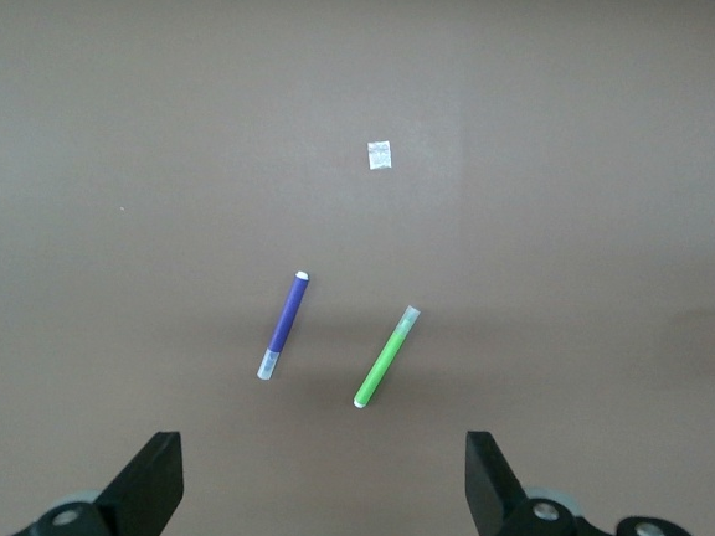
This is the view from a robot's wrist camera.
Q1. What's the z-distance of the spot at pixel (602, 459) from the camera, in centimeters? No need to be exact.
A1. 56 centimeters

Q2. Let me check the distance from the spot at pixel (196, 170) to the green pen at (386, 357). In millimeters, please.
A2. 301 millimeters

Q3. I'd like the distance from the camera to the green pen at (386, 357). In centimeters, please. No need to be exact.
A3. 55 centimeters

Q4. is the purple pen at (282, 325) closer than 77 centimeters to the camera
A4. Yes

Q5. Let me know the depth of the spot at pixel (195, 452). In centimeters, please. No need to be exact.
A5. 57 centimeters

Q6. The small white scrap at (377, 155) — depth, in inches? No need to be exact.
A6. 21 inches

